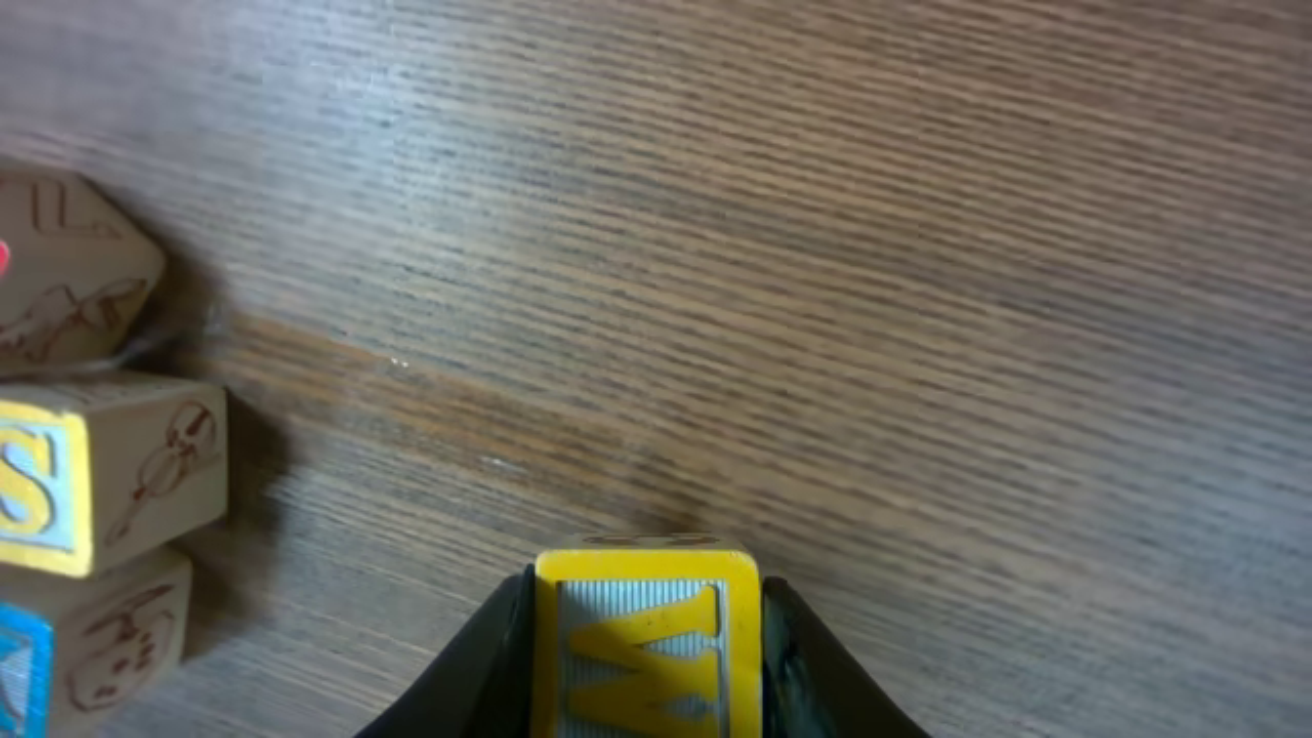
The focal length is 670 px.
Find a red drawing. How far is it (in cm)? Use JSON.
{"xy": [189, 449], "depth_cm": 12.9}
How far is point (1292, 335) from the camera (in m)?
0.107
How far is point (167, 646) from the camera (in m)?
0.144
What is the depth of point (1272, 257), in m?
0.106
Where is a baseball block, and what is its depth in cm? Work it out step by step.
Location: (648, 597)
Edges: (536, 635), (761, 635)
Apparent span = 761 - 536 = 225 px
Real span ≈ 2.9 cm
Distance = focal length · real span / apparent span = 670 · 2.9 / 225 = 8.6 cm
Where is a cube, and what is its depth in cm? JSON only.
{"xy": [78, 259], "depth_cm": 11.9}
